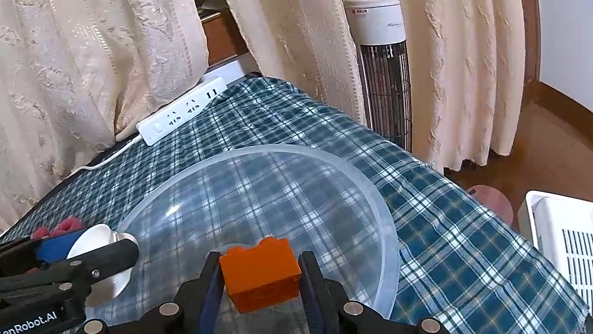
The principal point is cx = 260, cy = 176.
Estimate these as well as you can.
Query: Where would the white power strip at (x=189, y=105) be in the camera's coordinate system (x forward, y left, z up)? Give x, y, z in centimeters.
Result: 45.3, 13.6, 15.7
